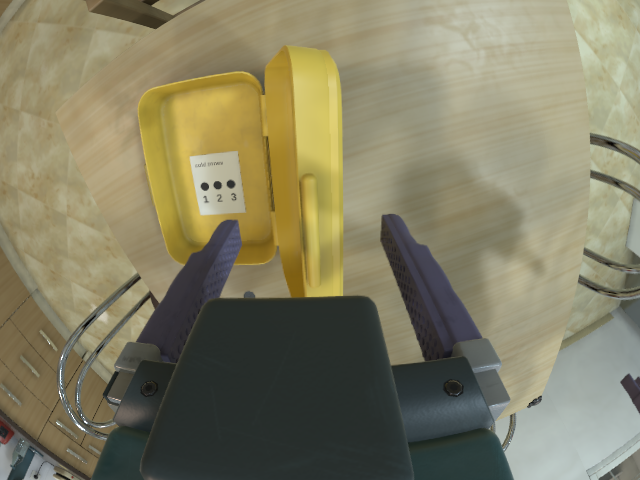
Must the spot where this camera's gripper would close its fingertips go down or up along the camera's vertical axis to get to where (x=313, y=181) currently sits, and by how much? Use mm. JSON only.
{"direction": "up", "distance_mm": 24}

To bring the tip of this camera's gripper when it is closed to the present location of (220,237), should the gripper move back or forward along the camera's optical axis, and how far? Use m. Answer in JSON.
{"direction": "back", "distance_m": 0.024}

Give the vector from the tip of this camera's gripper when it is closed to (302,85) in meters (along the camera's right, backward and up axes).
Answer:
(-0.003, 0.039, 0.069)

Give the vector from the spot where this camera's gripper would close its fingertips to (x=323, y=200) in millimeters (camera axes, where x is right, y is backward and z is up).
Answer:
(8, 7, 16)

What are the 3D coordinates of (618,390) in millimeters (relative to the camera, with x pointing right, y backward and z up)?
(2003, -1072, -1010)

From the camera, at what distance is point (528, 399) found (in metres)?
0.617

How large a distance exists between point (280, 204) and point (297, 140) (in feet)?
0.523

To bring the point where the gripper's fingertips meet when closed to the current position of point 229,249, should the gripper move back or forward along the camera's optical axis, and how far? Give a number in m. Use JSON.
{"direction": "back", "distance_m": 0.024}

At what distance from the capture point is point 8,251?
46.15 inches

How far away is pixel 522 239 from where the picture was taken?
1.223 feet

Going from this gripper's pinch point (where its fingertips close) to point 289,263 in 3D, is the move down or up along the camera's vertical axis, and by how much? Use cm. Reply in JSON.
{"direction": "down", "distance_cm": 3.1}

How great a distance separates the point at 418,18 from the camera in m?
0.245

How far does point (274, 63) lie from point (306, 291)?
0.550 ft

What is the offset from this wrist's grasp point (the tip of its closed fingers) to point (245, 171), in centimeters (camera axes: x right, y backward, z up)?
(-7.9, -15.5, 7.2)

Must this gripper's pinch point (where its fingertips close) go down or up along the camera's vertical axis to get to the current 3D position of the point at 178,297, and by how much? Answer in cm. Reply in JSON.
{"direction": "down", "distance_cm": 2.7}

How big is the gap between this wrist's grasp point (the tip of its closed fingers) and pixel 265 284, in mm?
253

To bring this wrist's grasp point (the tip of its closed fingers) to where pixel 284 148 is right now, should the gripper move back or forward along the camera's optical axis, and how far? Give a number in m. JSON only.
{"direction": "forward", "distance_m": 0.104}

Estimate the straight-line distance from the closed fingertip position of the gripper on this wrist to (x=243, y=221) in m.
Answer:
0.205

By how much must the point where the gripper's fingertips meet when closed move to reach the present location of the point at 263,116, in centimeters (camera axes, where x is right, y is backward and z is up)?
(-4.7, -8.8, 10.9)

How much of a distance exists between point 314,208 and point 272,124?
14.5 cm
